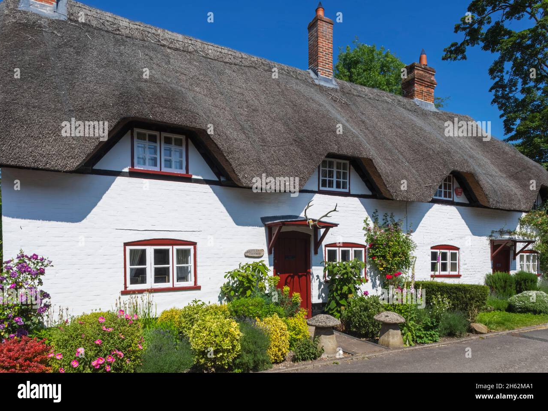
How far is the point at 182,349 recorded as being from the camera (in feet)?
22.9

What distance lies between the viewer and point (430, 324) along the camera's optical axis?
9.45 meters

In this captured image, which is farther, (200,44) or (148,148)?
(200,44)

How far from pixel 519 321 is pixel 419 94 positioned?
407 inches

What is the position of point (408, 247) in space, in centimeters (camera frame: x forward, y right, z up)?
(1202, 377, -118)

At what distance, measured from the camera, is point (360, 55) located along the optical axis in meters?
27.7

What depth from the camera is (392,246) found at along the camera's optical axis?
11.7 m

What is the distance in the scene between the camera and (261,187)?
366 inches

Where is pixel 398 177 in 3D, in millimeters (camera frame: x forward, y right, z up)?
(11394, 3307, 750)

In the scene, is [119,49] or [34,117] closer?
[34,117]

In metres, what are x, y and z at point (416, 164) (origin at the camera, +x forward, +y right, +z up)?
(12.37, 4.12, 1.20)

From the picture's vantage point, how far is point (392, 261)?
11.7 metres

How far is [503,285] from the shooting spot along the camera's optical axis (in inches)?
560

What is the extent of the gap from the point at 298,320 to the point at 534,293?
8417 millimetres

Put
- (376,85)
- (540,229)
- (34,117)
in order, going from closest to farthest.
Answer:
1. (34,117)
2. (540,229)
3. (376,85)

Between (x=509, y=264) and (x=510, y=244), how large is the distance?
2.60 ft

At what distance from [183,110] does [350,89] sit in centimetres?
861

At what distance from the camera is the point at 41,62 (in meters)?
8.41

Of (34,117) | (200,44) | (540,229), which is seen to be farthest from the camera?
(540,229)

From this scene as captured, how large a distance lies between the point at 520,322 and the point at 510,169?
21.7ft

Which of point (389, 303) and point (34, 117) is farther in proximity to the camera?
point (389, 303)

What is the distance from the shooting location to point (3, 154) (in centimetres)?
672

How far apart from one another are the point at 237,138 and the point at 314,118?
2.80 meters
